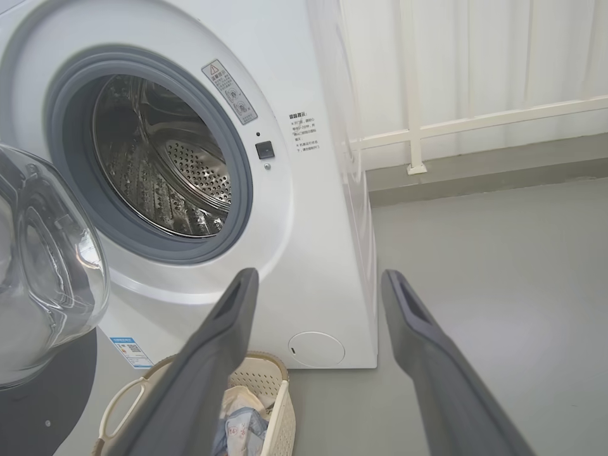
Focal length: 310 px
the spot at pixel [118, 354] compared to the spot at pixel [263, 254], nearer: The spot at pixel [263, 254]
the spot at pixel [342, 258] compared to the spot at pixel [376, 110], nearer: The spot at pixel [342, 258]
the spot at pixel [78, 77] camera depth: 38.7 cm
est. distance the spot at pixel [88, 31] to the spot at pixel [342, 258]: 41.7 cm
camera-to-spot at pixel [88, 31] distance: 35.7 cm
